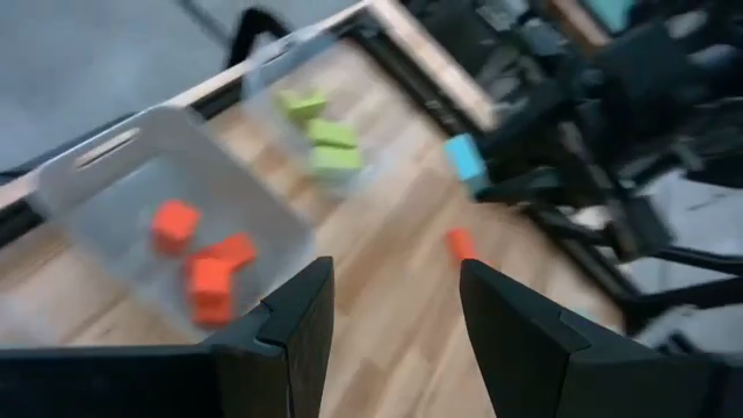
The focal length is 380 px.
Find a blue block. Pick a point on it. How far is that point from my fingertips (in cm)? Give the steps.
Where the fingertips would meet: at (408, 278), depth ~ 11.0 cm
Blue block: at (462, 155), depth ~ 27.3 cm
Forward = object depth - fingertip depth = 27.3 - 11.0 = 16.3 cm
Right of the fingertips ~ 5.4 cm
Down from the fingertips ~ -6.1 cm
Total distance = sqrt(forward**2 + right**2 + down**2) = sqrt(16.3**2 + 5.4**2 + (-6.1)**2) = 18.2 cm
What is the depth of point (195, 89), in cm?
44.3
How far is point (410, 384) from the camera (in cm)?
43.3
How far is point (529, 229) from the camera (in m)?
0.664
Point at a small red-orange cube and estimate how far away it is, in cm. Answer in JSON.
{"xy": [177, 218], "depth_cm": 32.2}
